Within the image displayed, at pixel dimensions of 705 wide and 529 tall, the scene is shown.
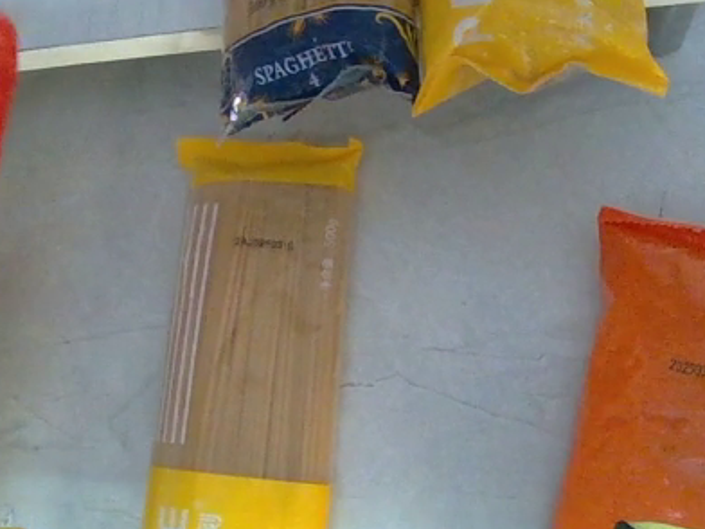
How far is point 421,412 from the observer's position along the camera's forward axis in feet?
0.99

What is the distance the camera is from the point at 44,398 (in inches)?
13.51

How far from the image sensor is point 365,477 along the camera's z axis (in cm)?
30.0

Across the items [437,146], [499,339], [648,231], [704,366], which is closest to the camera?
[704,366]

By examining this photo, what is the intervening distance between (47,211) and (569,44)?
277mm

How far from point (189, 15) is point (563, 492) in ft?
0.82

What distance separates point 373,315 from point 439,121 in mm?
98

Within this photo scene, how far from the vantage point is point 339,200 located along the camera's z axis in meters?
0.32

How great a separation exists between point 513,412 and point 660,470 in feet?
0.22

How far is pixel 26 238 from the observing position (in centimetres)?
37.2

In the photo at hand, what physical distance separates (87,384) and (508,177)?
0.22 m

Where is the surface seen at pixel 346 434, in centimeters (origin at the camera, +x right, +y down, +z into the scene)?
(-0.3, 7.5, 30.8)

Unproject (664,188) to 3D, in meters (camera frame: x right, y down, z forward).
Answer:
(0.132, -0.032, 0.309)

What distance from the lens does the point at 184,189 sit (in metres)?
0.36

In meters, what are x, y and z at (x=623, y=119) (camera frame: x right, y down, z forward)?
(0.119, -0.064, 0.322)

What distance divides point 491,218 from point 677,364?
0.340 feet

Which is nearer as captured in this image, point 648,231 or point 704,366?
point 704,366

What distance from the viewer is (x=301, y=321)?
308 millimetres

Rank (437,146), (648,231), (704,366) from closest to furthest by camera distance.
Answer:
1. (704,366)
2. (648,231)
3. (437,146)

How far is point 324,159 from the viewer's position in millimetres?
329

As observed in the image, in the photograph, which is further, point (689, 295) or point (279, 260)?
point (279, 260)

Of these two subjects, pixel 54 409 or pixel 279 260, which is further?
pixel 54 409

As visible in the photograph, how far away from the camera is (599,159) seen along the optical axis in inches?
12.54
